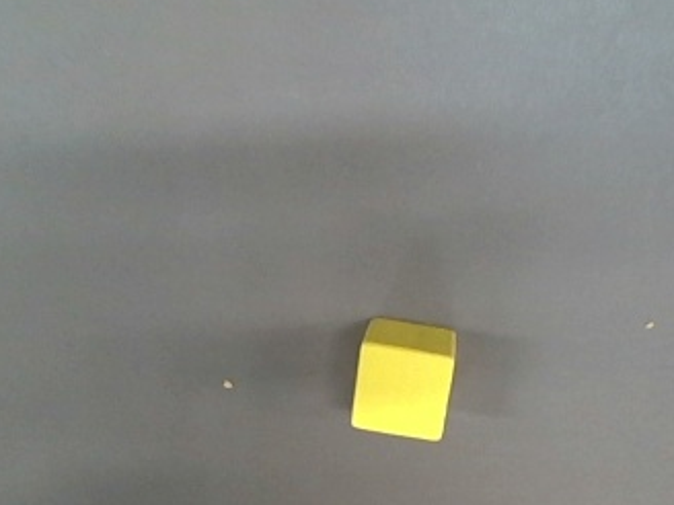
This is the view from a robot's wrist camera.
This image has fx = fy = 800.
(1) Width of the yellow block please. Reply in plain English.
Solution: The physical width of the yellow block comes out to 4.8 centimeters.
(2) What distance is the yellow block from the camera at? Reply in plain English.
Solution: From where the picture was taken, the yellow block is about 41.1 centimeters away.
